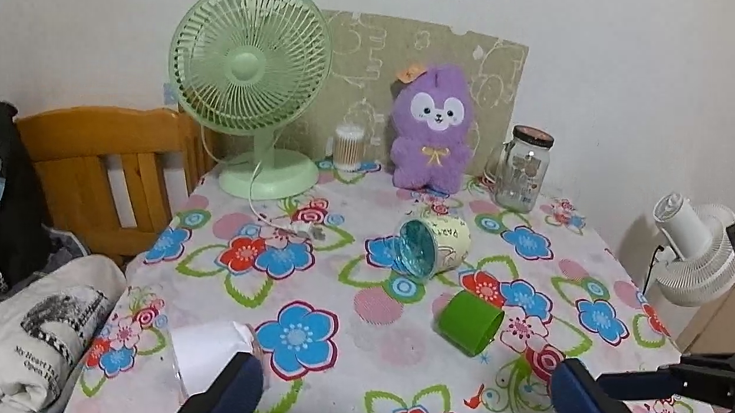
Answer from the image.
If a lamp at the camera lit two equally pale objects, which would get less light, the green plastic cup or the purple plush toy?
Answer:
the purple plush toy
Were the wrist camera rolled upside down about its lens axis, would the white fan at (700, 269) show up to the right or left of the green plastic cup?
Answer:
left
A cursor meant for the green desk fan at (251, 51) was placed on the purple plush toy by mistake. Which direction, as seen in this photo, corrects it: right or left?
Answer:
left
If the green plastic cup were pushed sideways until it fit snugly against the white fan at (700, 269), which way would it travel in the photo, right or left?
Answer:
right
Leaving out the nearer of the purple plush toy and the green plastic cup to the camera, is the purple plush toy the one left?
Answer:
yes
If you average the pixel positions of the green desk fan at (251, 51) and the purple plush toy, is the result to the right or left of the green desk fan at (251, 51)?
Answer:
right
